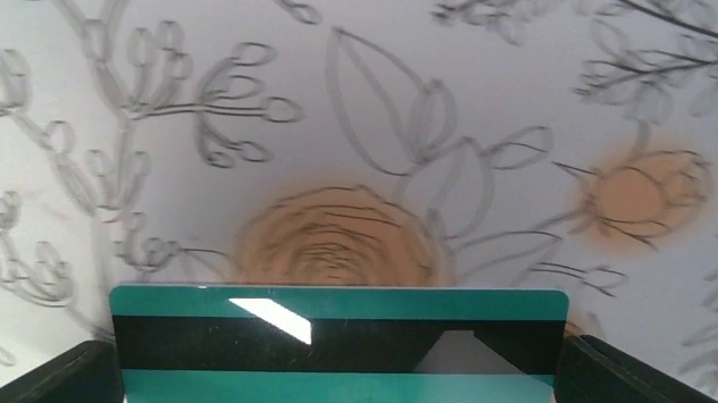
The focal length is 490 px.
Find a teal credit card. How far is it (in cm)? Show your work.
Location: (295, 374)
Edge pixels: (123, 372), (553, 372)
Size in the image = 553 - 123 = 430 px
True size ≈ 8.3 cm
Depth = focal length · true size / size in the image = 490 · 8.3 / 430 = 9.5 cm
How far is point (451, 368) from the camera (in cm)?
9.2
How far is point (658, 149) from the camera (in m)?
0.078
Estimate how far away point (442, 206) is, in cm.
8.2
